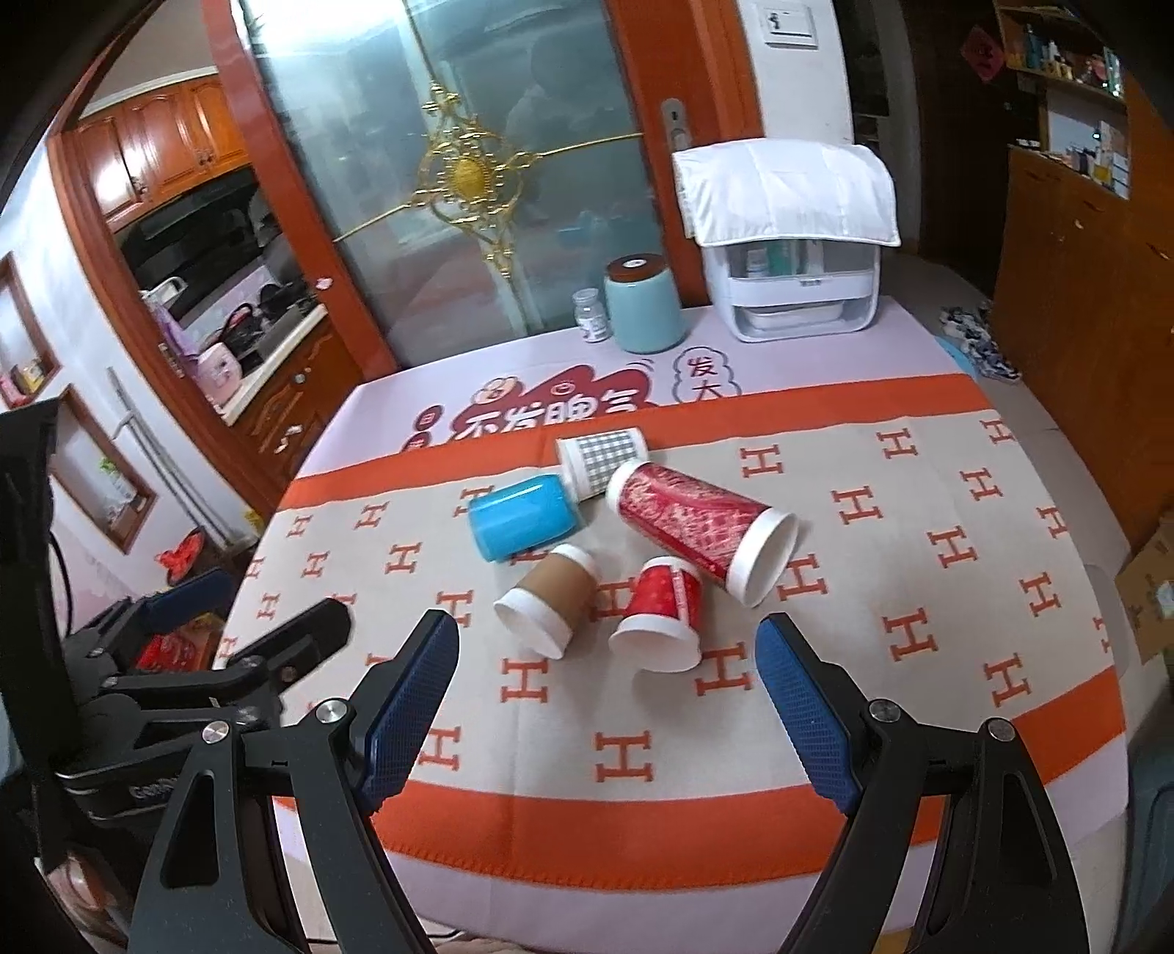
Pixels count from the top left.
**Question:** is a 0.16 meters opening between the fingers too small for the blue cup @ column 527, row 514?
**Answer:** no

**Question:** Is the brown paper cup @ column 544, row 610 too wide to be grasped by fingers that can open only to 0.1 meters?
**Answer:** no

**Question:** If the blue cup @ column 527, row 514 were picked up and set down at the tall red patterned cup @ column 743, row 541, which way would it have moved across the image: left or right?
**Answer:** right

**Question:** Is the brown paper cup @ column 544, row 610 found to the left or right of the tall red patterned cup @ column 743, row 541 in this wrist-cam image?
**Answer:** left

